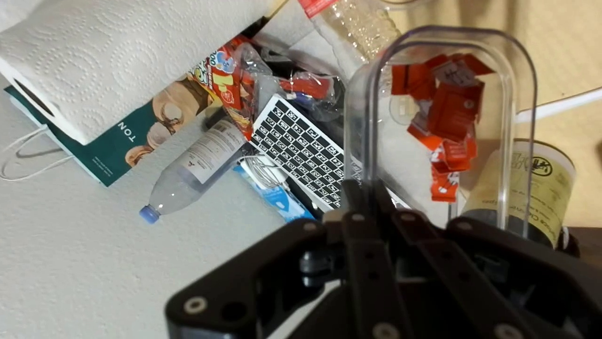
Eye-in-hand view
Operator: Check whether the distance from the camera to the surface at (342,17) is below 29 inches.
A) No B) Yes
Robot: B
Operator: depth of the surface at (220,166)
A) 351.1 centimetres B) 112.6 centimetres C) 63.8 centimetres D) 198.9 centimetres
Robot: C
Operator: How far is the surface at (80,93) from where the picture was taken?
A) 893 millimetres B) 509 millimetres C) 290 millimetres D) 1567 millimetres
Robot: C
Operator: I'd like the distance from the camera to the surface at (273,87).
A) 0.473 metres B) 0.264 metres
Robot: A
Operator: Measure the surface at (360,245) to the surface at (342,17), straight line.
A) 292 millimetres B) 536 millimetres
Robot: A
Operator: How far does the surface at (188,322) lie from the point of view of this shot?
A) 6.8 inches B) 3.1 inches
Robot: B
